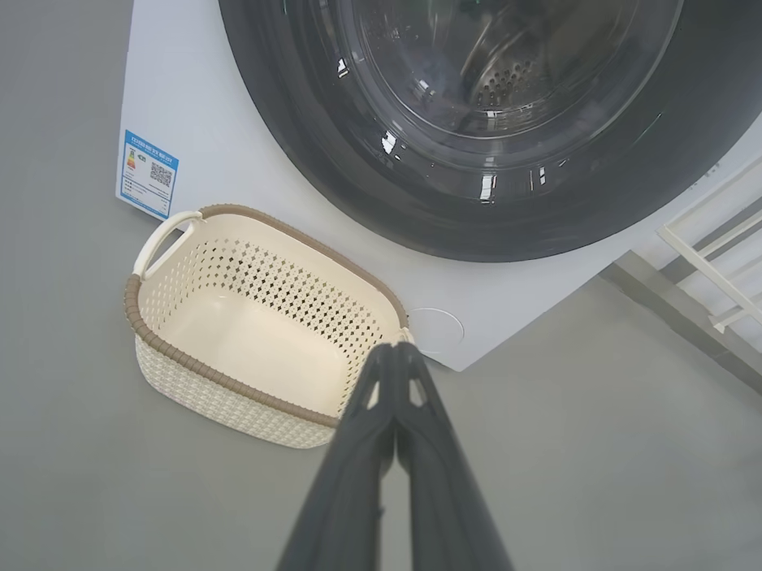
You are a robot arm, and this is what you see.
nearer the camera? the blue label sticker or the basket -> The blue label sticker, it seems.
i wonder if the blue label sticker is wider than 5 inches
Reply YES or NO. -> NO.
